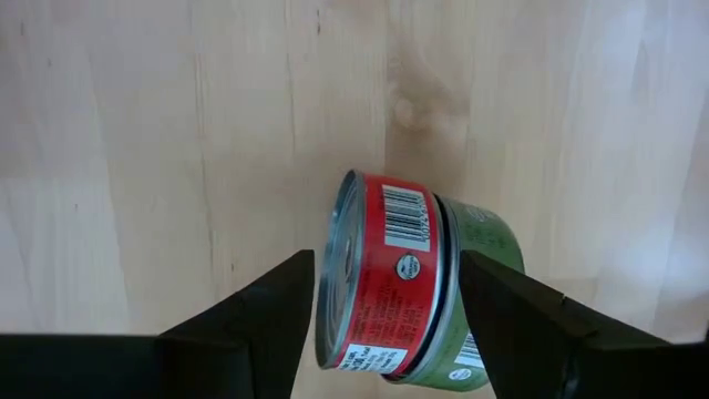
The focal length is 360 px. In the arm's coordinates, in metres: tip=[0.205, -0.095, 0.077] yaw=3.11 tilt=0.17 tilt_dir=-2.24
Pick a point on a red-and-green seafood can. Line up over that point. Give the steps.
Red-and-green seafood can: pixel (404, 282)
Where the gripper would land: (387, 259)
Error right in the picture ≈ 0.005 m
Error up in the picture ≈ -0.008 m
Picture right, in the arm's axes = (cos(yaw), sin(yaw)) = (cos(3.11), sin(3.11)) = (-1.000, 0.032)
Picture up, in the arm's axes = (-sin(yaw), cos(yaw)) = (-0.032, -1.000)
Move = error right * picture right + error up * picture up = 0.005 * (-1.000, 0.032) + (-0.008) * (-0.032, -1.000) = (-0.005, 0.008) m
Goal = tip + move = (0.205, -0.095) + (-0.005, 0.008) = (0.200, -0.087) m
Length of the move = sqrt((-0.005)^2 + 0.008^2) = 0.009 m
Lined up already (within 0.02 m)? 0.009 < 0.02, so yes
